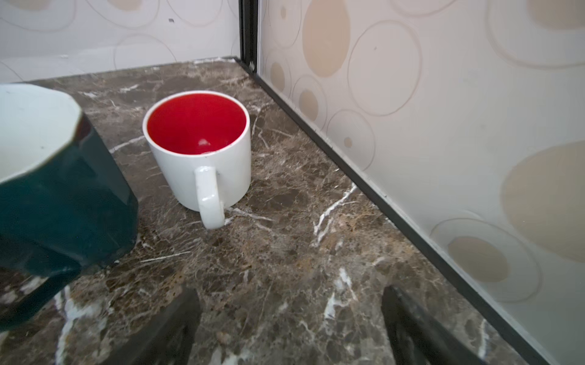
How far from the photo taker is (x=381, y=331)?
0.171 metres

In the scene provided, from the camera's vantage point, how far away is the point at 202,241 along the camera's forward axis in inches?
7.58

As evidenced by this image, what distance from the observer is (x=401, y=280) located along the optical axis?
19.9 centimetres

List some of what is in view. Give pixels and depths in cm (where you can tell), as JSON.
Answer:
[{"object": "dark green mug", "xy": [60, 202], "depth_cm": 10.2}, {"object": "red-lined white mug", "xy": [200, 151]}]

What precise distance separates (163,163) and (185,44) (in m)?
0.365

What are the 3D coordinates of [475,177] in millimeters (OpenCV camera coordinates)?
(194, -4, 216)

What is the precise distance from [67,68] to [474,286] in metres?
0.671

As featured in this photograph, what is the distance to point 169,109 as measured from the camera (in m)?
0.184

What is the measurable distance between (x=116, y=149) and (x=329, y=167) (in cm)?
26.2

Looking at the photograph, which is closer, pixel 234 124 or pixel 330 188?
pixel 234 124

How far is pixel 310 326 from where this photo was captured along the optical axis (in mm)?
166

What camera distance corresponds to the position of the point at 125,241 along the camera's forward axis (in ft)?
0.541

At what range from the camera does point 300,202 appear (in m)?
0.236

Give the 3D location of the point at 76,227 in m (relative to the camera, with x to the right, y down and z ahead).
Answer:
(-0.123, 0.025, 0.116)

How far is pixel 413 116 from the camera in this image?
0.246 meters

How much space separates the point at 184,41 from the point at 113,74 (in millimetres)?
142

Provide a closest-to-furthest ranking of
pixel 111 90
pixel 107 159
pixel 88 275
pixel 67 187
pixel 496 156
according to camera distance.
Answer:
pixel 67 187
pixel 107 159
pixel 88 275
pixel 496 156
pixel 111 90

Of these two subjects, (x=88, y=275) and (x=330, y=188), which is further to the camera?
(x=330, y=188)
